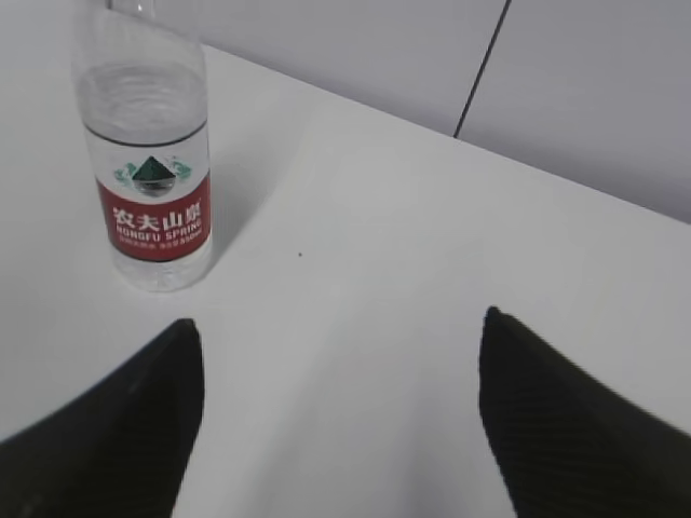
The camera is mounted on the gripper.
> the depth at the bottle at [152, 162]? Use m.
The depth of the bottle at [152, 162] is 0.263m.
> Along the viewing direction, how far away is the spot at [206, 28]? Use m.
Along the camera's viewing axis, the spot at [206, 28] is 0.573m out.
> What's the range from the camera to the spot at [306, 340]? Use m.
The picture puts the spot at [306, 340] at a depth of 0.338m.
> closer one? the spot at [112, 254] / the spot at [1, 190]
Of the spot at [112, 254] and the spot at [1, 190], the lower depth value goes to the spot at [112, 254].
